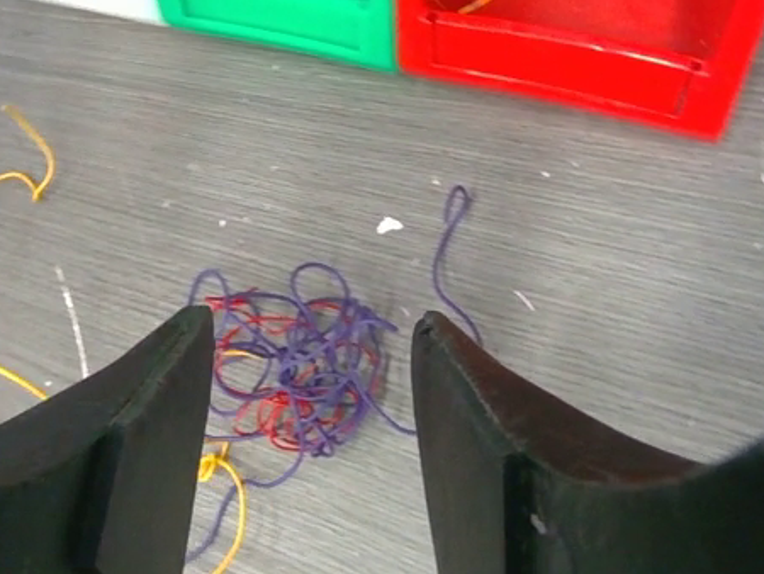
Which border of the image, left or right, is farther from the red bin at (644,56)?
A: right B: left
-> B
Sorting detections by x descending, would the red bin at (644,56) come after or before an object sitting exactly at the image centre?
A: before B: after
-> A
